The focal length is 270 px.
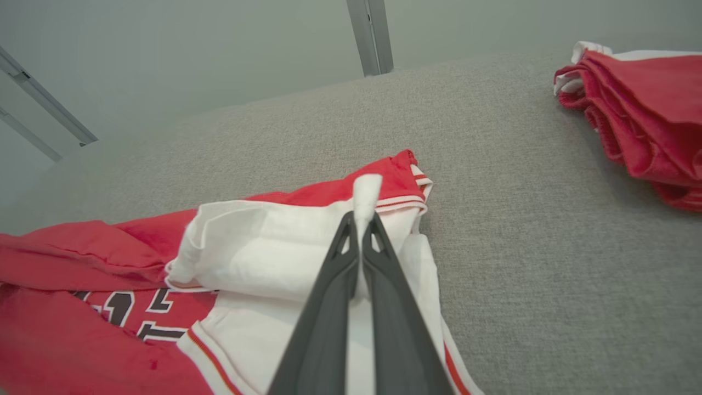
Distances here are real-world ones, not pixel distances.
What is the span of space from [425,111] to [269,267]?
20.8cm

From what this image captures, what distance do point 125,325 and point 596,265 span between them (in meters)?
0.298

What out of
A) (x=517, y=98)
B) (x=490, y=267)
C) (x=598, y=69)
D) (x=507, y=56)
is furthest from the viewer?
(x=507, y=56)

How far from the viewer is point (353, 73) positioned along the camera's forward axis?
0.658 metres

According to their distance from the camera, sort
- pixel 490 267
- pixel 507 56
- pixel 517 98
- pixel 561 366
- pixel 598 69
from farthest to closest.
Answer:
pixel 507 56 → pixel 517 98 → pixel 598 69 → pixel 490 267 → pixel 561 366

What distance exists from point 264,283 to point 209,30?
0.711 metres

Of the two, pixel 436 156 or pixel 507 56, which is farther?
pixel 507 56

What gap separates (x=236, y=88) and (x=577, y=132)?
0.750m

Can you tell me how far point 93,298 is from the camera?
20.7 cm

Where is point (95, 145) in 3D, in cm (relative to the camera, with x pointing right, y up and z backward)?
(-45.6, 9.1, -46.4)

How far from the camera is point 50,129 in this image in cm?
82.1

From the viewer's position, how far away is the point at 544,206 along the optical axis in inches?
6.59

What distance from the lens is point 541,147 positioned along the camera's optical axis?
0.651ft

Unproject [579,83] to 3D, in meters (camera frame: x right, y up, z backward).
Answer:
(0.175, 0.087, -0.202)

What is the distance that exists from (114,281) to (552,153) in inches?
13.57

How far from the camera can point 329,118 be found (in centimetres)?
29.7

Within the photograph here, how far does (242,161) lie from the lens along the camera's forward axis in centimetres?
28.0

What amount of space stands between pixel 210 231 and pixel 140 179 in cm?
26.1

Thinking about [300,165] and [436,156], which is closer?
[436,156]

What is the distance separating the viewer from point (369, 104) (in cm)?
29.8

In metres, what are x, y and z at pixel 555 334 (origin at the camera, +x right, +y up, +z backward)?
(0.098, -0.066, -0.127)

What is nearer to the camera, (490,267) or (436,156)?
(490,267)

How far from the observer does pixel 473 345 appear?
13.2cm
